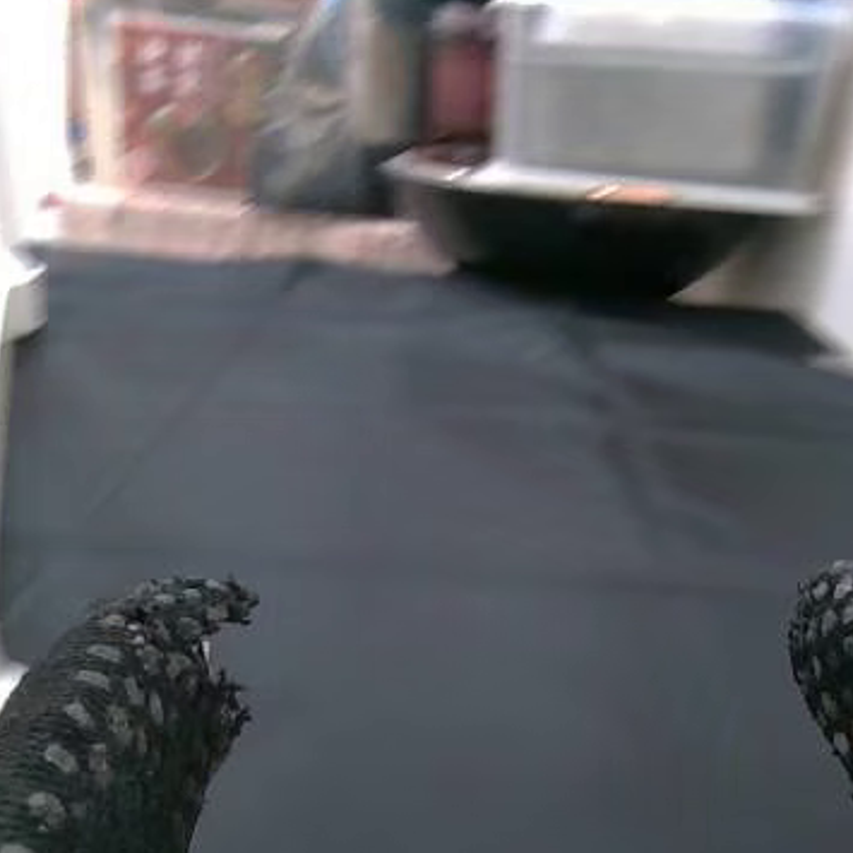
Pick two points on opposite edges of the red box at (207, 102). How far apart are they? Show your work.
True size ≈ 15.6 cm
Endpoints: (120, 99), (262, 104)
Size in pixels = √((262 − 120)² + (104 − 99)²) = 142 px
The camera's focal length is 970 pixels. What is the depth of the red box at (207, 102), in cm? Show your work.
Depth = focal length × true size ÷ size in pixels = 970 × 15.6 ÷ 142 = 106.6 cm
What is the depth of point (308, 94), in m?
1.038
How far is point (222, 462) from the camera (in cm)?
44.1
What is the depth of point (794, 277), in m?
0.827
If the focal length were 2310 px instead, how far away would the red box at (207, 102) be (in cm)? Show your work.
Depth = focal length × true size ÷ size in pixels = 2310 × 15.6 ÷ 142 = 253.8 cm
